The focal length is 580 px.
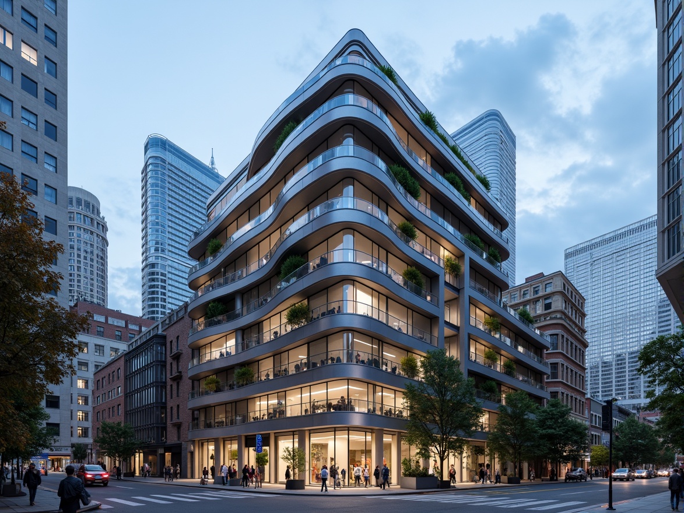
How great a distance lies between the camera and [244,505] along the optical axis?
25.1 meters

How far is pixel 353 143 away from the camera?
45.0 metres

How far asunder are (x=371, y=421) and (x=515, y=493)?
34.4 ft

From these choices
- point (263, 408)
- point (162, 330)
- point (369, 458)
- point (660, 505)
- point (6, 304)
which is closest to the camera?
point (6, 304)

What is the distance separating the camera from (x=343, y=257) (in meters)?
41.7

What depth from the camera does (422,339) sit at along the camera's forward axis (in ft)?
158

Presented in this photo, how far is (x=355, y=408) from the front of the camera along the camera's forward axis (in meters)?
40.3

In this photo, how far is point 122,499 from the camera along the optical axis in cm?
3040

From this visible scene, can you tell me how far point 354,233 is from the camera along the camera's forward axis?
43312mm

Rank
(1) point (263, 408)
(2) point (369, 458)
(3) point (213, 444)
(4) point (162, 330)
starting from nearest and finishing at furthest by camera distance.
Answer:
(2) point (369, 458), (1) point (263, 408), (3) point (213, 444), (4) point (162, 330)

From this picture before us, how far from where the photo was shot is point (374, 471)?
39.9 m

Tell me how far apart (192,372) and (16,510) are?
36863 millimetres

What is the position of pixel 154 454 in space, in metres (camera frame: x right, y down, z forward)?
(-24.28, 25.75, 75.27)

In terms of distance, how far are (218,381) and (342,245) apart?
21.8 metres

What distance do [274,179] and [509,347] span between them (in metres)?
32.8

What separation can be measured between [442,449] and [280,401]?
1396 centimetres

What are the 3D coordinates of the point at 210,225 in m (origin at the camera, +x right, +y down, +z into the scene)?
(-14.65, -3.49, 64.76)

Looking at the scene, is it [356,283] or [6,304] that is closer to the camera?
[6,304]

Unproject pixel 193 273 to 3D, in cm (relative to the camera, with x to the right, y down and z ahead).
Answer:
(-1674, 193, 6532)

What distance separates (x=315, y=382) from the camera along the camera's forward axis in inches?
1670

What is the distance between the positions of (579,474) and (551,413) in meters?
11.1

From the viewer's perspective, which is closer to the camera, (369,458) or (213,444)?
(369,458)
